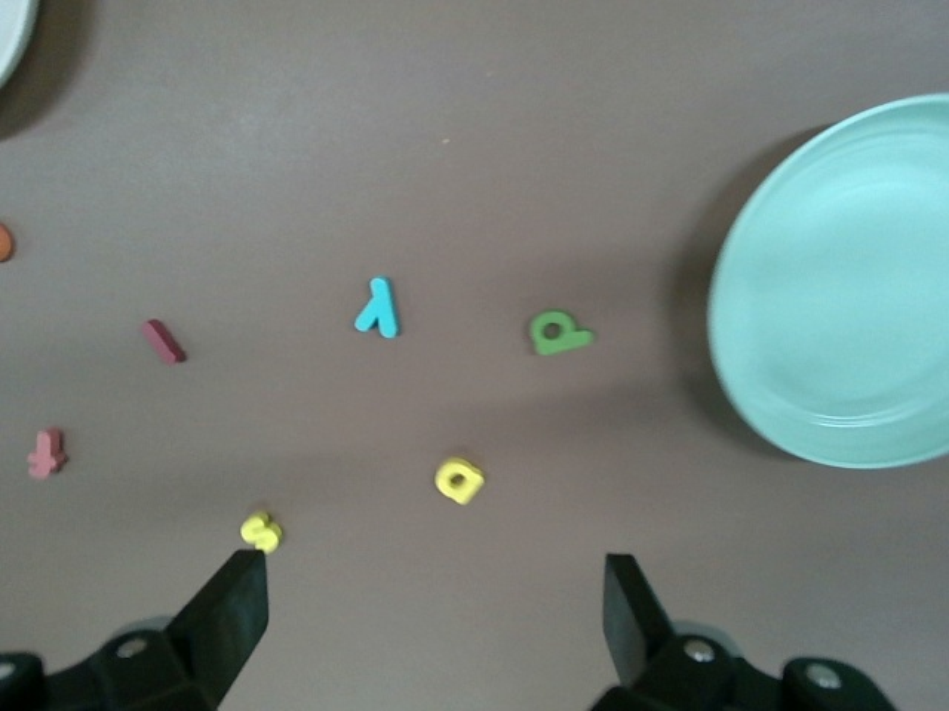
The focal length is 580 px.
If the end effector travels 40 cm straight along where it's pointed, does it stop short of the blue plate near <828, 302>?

No.

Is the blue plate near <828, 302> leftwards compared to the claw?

No.

